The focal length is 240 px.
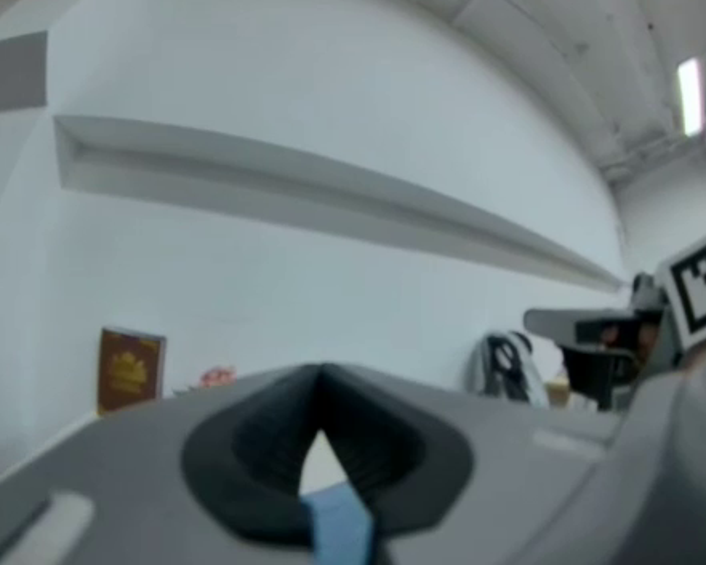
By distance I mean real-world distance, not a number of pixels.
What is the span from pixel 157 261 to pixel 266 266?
11.55 inches

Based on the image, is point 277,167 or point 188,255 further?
point 277,167

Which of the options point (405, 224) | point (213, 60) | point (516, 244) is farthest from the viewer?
point (516, 244)

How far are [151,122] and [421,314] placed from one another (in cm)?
97.6

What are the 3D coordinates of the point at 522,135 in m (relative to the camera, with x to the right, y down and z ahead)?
(1.076, -0.848, 1.181)

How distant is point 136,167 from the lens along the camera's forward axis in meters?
0.469

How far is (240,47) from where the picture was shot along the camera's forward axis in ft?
1.544

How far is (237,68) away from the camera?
465mm

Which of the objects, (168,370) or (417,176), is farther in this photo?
(417,176)

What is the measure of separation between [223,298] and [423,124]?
0.873 meters

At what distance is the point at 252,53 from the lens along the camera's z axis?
48.6cm

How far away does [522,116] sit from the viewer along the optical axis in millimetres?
1276

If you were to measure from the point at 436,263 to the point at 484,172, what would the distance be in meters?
0.431

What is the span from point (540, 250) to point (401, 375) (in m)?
1.164

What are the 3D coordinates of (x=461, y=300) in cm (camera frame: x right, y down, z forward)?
(42.8, 7.5, 93.6)

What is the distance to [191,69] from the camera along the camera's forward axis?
15.95 inches

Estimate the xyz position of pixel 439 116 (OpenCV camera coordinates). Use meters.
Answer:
(0.364, -0.641, 0.804)

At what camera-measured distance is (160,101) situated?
0.373 meters

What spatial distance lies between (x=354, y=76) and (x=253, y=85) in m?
0.364

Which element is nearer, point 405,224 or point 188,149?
point 188,149

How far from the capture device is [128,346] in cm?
41.7

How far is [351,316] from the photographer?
72.3 cm

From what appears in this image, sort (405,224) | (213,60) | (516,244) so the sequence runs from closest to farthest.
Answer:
(213,60) → (405,224) → (516,244)
